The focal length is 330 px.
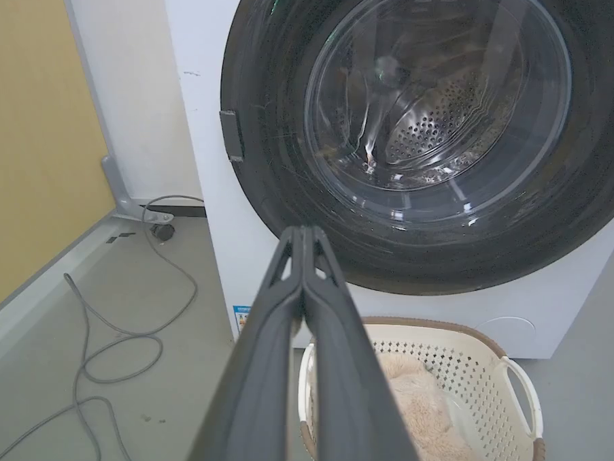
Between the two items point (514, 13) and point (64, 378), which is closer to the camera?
point (514, 13)

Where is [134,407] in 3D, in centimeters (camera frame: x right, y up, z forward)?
(-31.7, -32.5, 61.9)

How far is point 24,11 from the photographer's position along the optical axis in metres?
0.700

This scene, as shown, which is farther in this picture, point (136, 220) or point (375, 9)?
point (136, 220)

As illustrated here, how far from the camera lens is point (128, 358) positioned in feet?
2.328

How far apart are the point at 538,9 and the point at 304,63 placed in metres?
0.256

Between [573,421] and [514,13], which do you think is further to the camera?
[573,421]

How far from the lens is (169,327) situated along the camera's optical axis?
77.5 centimetres

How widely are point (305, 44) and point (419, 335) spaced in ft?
1.566

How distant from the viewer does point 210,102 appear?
1.343 ft

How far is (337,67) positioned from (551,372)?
682 mm

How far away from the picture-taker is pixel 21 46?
0.709 metres

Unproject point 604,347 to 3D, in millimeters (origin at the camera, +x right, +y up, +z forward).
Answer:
(611, -242, 667)

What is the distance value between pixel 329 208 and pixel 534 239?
270 millimetres

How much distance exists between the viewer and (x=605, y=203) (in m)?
0.379

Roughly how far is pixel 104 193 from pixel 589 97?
1163 mm

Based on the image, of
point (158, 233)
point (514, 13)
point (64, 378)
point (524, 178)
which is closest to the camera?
point (514, 13)

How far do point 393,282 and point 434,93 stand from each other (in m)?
0.266

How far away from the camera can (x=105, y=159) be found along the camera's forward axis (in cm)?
100.5

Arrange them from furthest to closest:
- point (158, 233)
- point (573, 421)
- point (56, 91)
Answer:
point (158, 233) > point (56, 91) > point (573, 421)

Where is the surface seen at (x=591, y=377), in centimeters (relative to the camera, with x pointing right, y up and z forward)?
(54.0, -28.0, 61.7)

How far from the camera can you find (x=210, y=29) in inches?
14.46

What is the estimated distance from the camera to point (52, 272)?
0.887 meters
